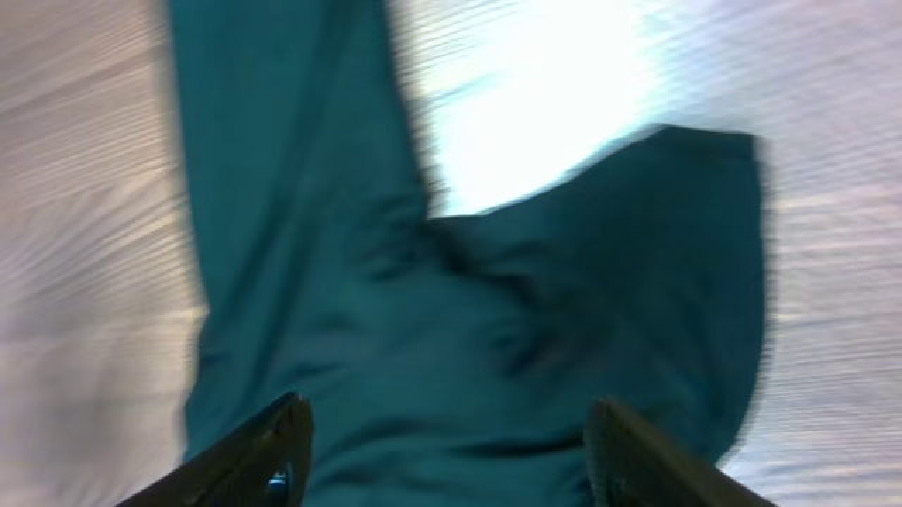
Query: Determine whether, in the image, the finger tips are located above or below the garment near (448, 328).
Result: Below
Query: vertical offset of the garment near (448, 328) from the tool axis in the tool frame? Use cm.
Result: Down 11.4 centimeters
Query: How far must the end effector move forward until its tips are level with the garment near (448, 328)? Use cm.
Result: Around 20.1 centimeters
